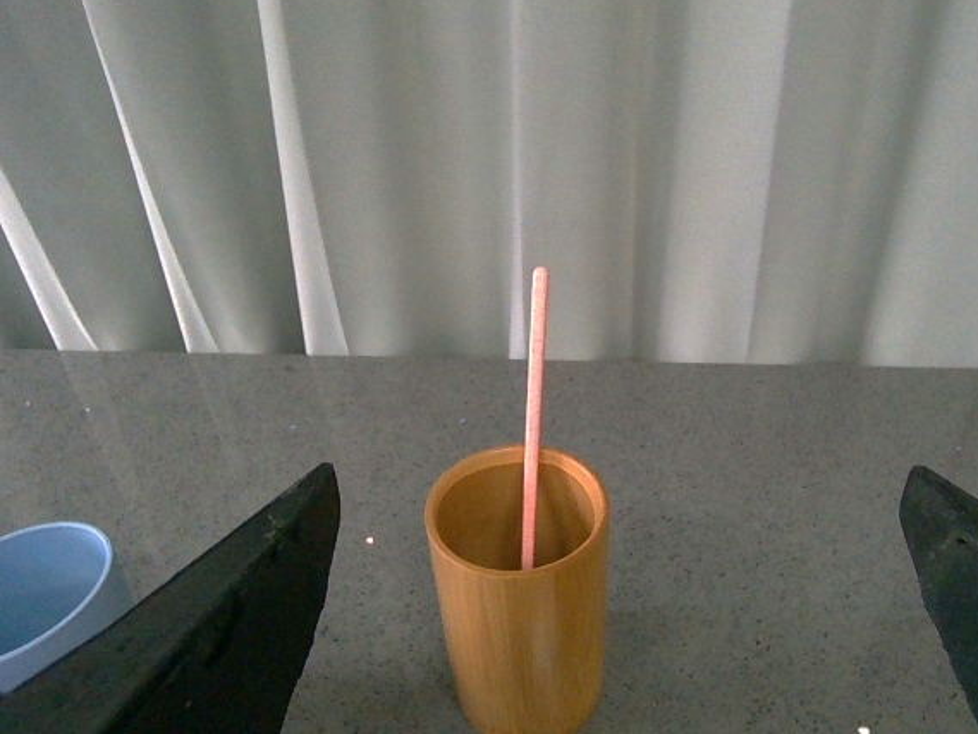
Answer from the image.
Query: In this picture, the holder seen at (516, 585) is left of the gripper or right?
Result: Left
Query: Tell the distance of the fingers tips to the chopstick.
Result: 9 inches
Query: how much further forward from the fingertips to the holder
Result: 4 inches
